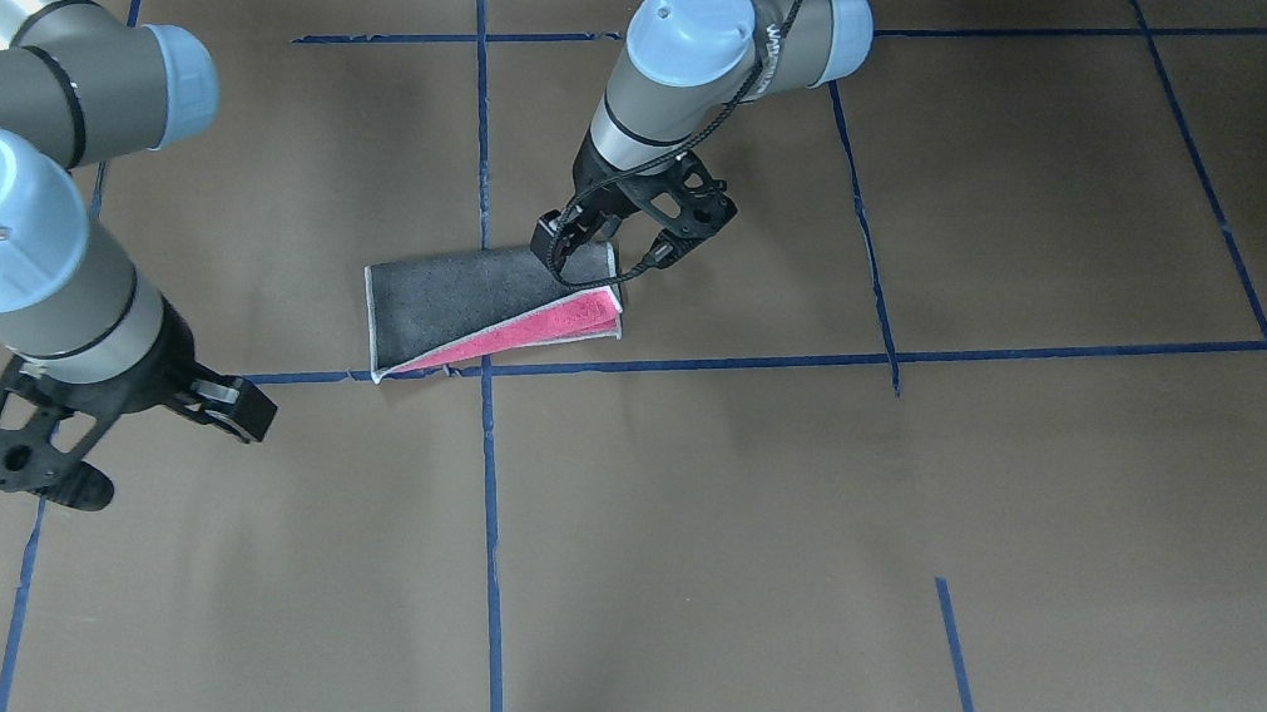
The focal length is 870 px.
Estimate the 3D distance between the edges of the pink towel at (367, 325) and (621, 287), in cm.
25.2
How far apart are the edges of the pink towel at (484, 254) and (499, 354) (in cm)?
10.8
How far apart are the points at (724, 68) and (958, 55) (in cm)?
57.2
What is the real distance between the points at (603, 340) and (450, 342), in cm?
14.9
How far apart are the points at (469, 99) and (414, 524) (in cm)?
45.7
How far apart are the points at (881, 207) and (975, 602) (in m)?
0.395
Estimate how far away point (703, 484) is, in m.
0.800
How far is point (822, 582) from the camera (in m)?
0.766
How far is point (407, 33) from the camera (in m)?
0.991
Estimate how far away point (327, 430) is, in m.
0.807
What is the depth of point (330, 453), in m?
0.795
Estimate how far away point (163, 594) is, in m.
0.743
